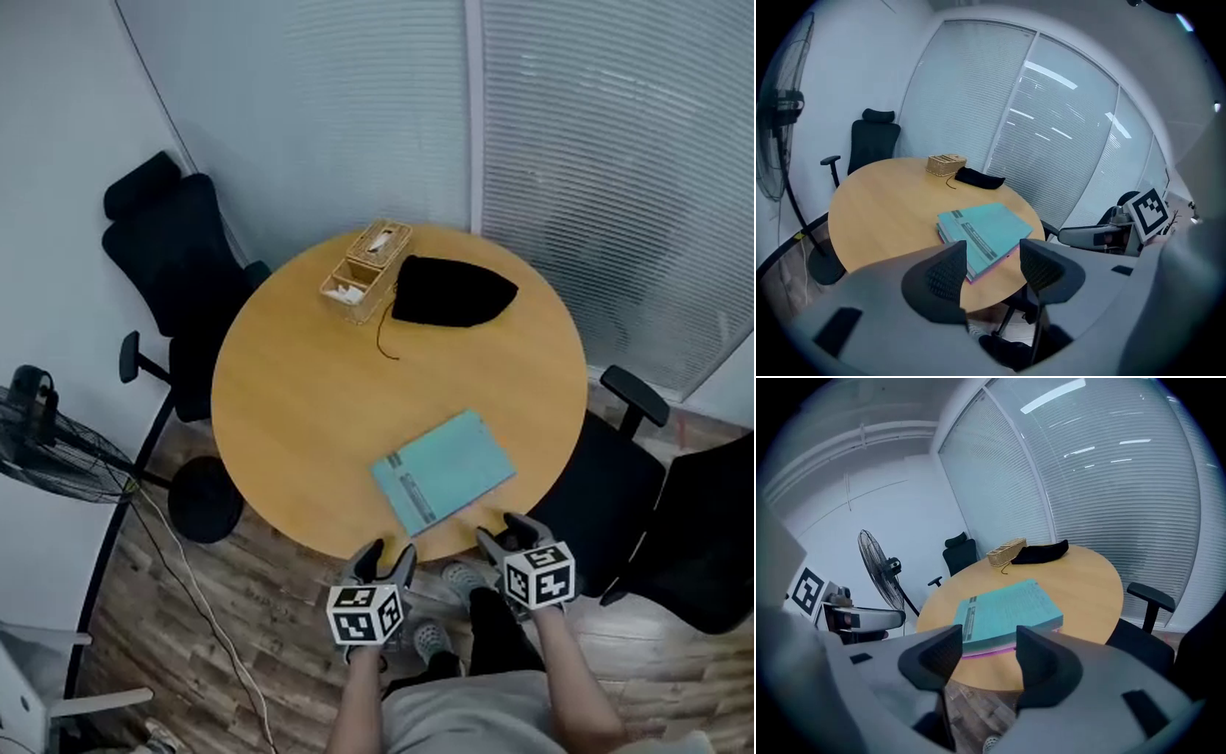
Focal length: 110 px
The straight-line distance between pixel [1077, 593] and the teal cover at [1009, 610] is 217 mm.
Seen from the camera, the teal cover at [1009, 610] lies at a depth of 246 mm.
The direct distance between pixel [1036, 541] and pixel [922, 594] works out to 1521 mm.
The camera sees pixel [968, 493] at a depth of 1125 mm.
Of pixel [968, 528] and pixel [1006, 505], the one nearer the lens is pixel [1006, 505].
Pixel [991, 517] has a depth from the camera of 1089 mm.
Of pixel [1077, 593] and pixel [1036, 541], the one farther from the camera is pixel [1036, 541].
